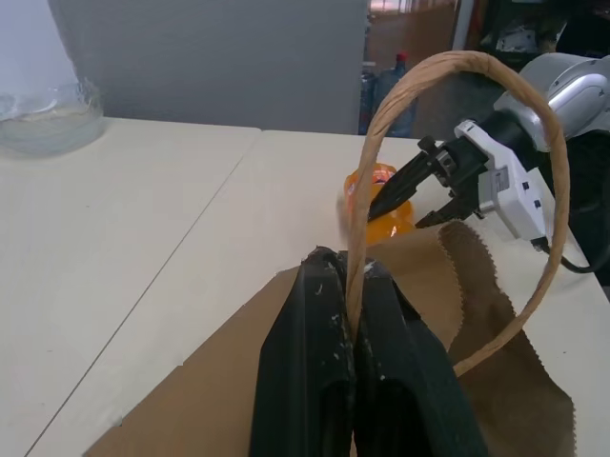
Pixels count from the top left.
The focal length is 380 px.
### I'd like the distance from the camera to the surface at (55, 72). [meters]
About 0.686 m

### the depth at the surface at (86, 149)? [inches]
About 23.2 in

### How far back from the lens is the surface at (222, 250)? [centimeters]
About 38.7 cm

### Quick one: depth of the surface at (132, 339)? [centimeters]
About 30.5 cm

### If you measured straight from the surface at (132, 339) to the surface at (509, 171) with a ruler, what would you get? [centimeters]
About 31.0 cm

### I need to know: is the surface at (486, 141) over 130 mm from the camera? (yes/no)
Yes

